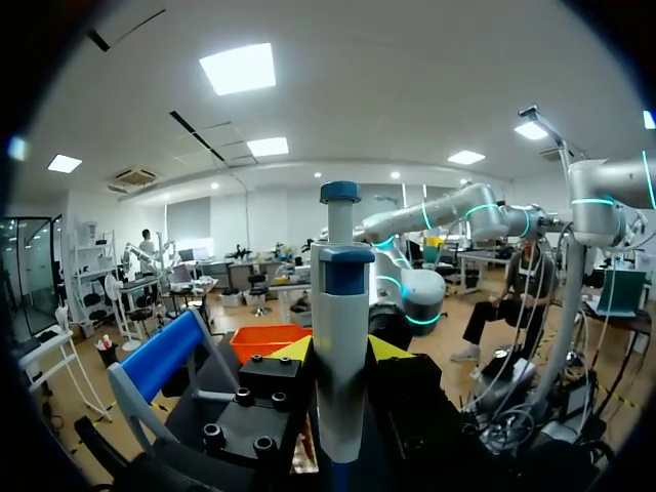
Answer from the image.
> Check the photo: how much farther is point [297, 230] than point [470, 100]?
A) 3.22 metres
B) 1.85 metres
A
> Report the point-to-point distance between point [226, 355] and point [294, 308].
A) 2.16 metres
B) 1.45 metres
A
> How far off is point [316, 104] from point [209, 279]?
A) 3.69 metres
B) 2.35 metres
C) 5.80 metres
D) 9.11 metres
B
